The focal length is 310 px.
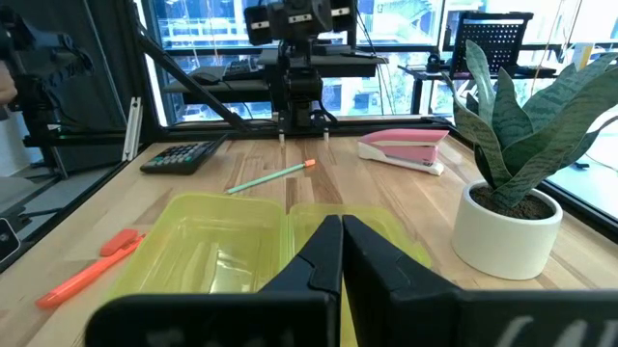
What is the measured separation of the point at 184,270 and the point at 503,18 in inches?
108.29

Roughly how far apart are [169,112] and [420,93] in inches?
100.56

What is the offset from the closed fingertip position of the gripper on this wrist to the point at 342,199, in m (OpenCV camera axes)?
(0.032, 0.020, 0.382)

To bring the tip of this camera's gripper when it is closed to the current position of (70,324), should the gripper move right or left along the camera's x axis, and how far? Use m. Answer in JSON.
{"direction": "left", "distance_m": 0.233}

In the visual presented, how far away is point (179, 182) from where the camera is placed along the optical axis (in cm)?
54.7

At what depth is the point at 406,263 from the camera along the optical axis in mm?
70

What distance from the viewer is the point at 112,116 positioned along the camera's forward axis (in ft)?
9.233

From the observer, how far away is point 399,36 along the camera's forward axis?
3211mm

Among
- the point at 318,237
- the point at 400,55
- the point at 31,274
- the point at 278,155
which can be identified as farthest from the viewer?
the point at 400,55

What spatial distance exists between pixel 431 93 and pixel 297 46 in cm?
251.4

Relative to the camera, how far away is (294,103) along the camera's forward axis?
737mm

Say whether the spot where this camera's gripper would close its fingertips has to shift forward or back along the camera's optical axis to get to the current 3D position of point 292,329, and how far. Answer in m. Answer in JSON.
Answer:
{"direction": "back", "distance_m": 0.073}

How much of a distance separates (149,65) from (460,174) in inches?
27.40

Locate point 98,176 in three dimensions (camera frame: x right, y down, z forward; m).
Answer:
(-0.402, 0.005, 0.575)

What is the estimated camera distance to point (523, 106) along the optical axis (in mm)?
357

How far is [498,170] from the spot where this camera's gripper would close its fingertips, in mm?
273

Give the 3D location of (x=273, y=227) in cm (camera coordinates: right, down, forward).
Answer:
(-5.5, 7.1, 41.6)

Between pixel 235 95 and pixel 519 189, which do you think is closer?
pixel 519 189

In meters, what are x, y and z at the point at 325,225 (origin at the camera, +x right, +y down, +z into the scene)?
(0.003, 0.016, 0.097)

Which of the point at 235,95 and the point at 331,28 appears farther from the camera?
the point at 235,95

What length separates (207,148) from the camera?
63.1 centimetres

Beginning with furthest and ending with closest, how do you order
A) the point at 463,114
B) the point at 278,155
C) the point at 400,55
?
the point at 400,55 > the point at 278,155 > the point at 463,114

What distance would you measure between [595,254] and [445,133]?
0.261 metres

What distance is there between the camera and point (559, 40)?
287.3 centimetres

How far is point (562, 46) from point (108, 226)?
377.0cm

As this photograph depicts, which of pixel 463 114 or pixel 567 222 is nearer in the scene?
pixel 463 114

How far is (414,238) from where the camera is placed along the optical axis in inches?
15.70
